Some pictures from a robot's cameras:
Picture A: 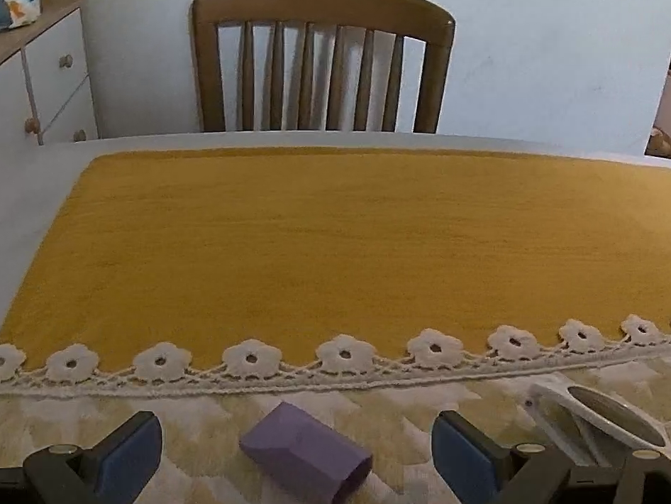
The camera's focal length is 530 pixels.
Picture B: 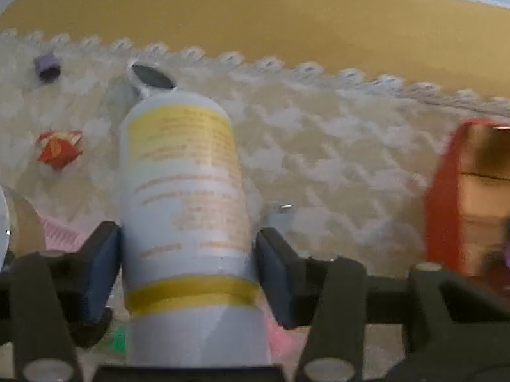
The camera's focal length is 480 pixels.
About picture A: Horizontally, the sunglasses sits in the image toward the right.
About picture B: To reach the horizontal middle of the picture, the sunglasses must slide right.
